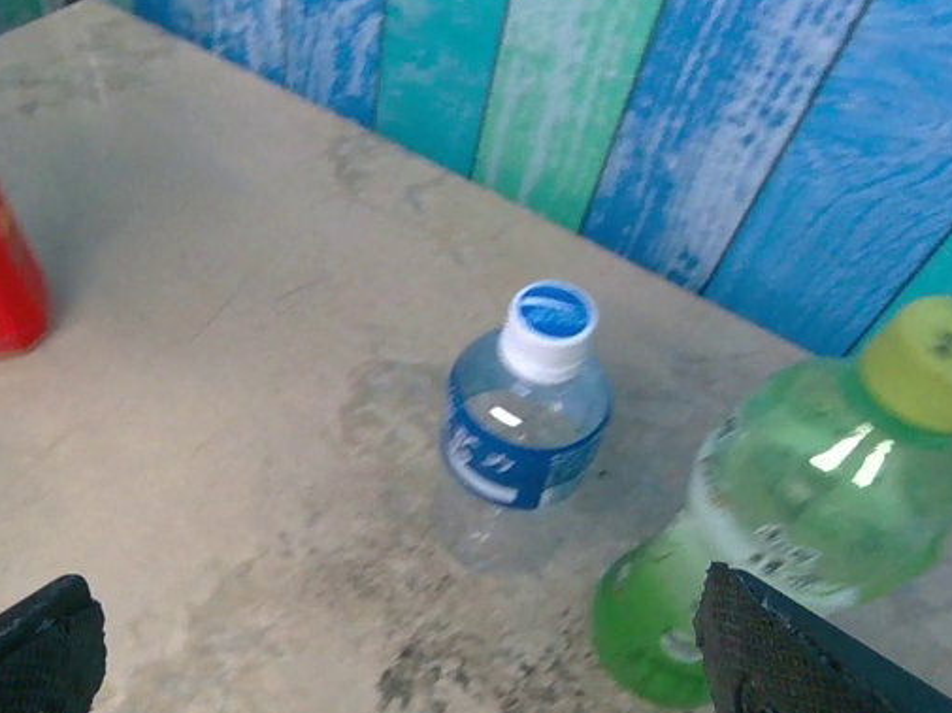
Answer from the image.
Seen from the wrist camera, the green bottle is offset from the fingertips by 106 millimetres right.
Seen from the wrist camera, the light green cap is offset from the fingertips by 123 millimetres right.
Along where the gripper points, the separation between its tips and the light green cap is 81 millimetres.
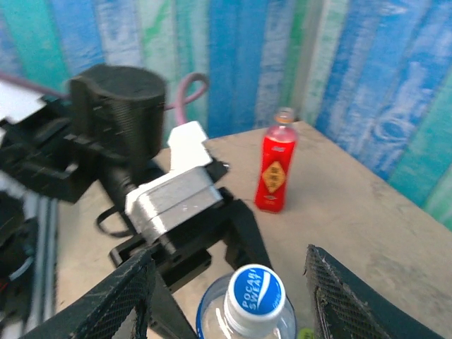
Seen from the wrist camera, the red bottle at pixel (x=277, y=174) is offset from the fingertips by 86 millimetres right.
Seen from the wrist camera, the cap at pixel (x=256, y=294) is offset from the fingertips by 14 millimetres right.
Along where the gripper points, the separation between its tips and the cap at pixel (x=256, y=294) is 24 millimetres.
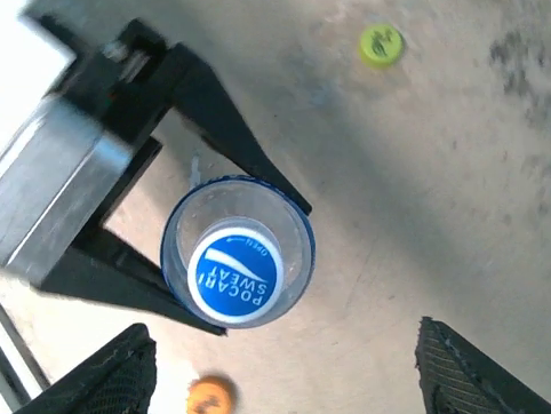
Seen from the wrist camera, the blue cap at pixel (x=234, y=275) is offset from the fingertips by 15 millimetres left.
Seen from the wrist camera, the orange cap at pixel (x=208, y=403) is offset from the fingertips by 46 millimetres left.
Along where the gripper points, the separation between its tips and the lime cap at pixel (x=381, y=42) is 258 millimetres.
